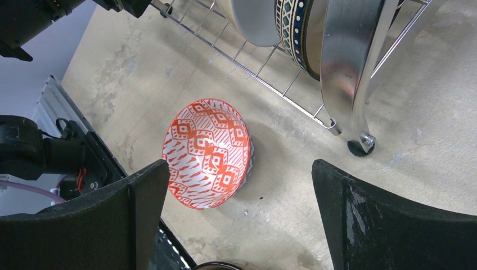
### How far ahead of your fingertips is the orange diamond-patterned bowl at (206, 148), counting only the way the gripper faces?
10.1 centimeters

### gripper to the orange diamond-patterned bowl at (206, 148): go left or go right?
Left

